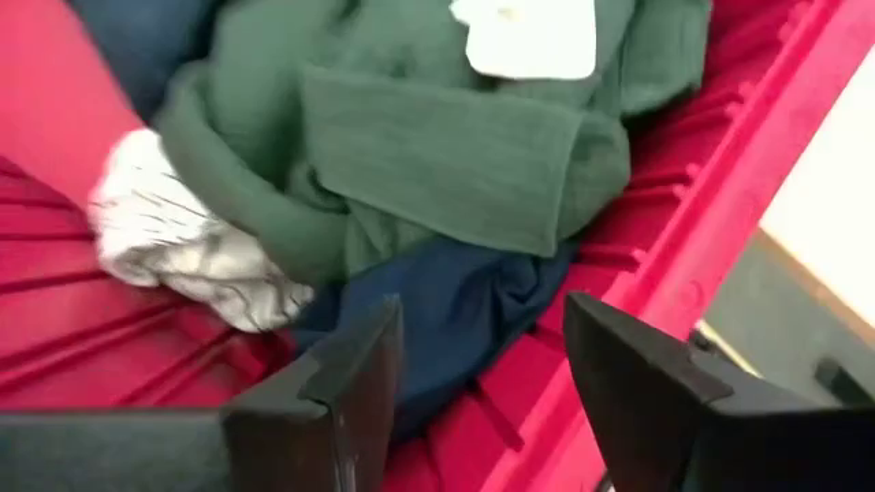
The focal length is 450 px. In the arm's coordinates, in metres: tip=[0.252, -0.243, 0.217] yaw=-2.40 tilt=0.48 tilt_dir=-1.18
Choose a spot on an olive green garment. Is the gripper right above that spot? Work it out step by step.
Olive green garment: pixel (350, 145)
Going straight down, the gripper lands at: (438, 310)
Error right in the picture ≈ -0.032 m
Error up in the picture ≈ 0.062 m
Picture right, in the arm's axes = (cos(yaw), sin(yaw)) = (cos(-2.40), sin(-2.40)) = (-0.737, -0.675)
Picture up, in the arm's axes = (-sin(yaw), cos(yaw)) = (0.675, -0.737)
Move = error right × picture right + error up × picture up = -0.032 × (-0.737, -0.675) + 0.062 × (0.675, -0.737) = (0.065, -0.024) m
Goal = tip + move = (0.252, -0.243) + (0.065, -0.024) = (0.317, -0.267) m
Distance to move = √(0.065² + (-0.024)²) = 0.069 m
Lined up (within 0.02 m)? 0.069 ≥ 0.02, so no
